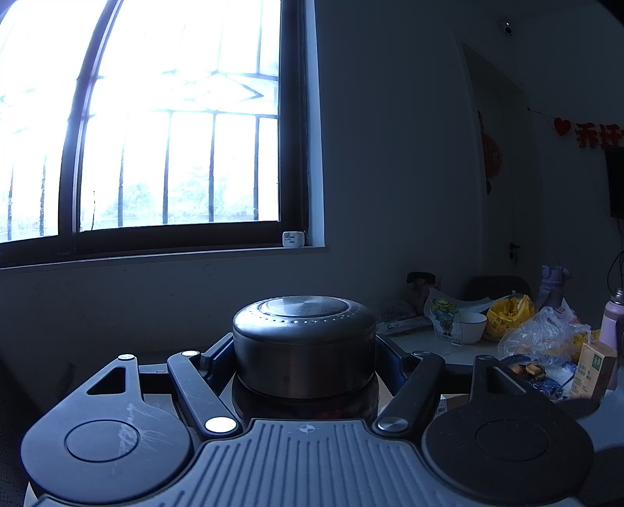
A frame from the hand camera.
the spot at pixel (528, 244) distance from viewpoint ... 172.9 centimeters.
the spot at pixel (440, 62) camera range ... 102.0 centimeters.
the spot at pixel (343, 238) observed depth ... 83.0 centimeters.
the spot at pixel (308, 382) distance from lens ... 9.4 centimeters.
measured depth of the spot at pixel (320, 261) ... 80.4 centimeters.
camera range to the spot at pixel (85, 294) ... 54.0 centimeters.
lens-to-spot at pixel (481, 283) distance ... 104.9 centimeters.
